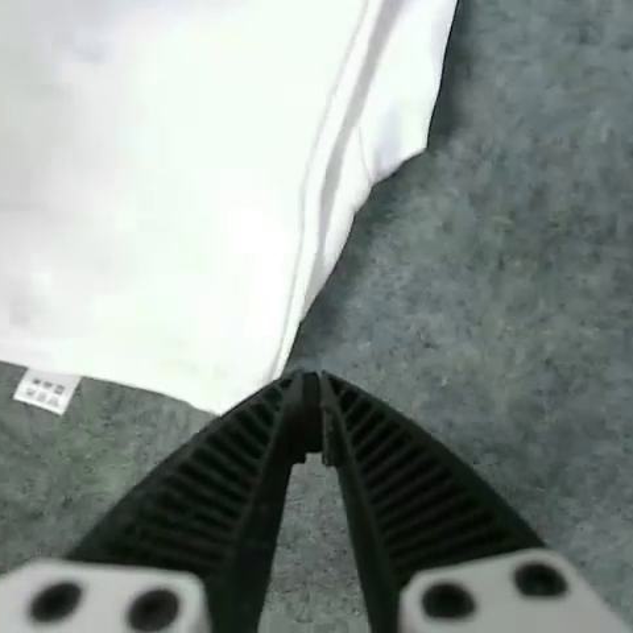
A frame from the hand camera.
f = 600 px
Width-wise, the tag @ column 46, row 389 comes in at 0.6 inches.
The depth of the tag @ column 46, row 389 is 7.4 inches.
